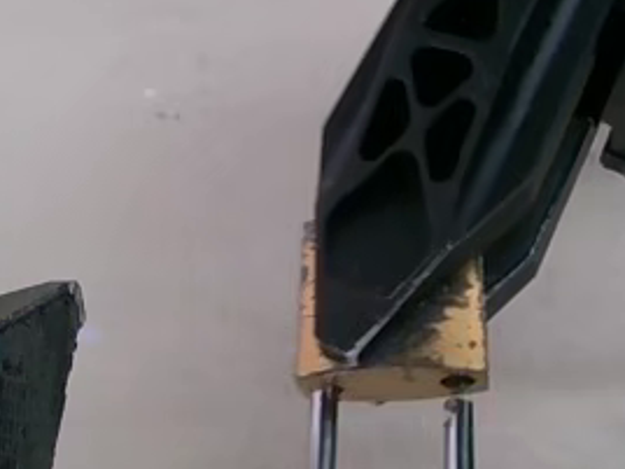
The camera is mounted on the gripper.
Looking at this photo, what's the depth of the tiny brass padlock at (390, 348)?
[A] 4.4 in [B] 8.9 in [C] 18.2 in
A
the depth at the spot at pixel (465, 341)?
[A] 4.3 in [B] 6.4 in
A
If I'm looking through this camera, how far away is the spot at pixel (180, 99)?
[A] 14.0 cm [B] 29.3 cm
B
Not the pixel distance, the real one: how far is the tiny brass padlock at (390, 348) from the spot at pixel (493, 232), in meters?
0.019 m
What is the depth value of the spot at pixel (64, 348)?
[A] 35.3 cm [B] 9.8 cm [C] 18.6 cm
B
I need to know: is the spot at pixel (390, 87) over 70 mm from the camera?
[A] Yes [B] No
A
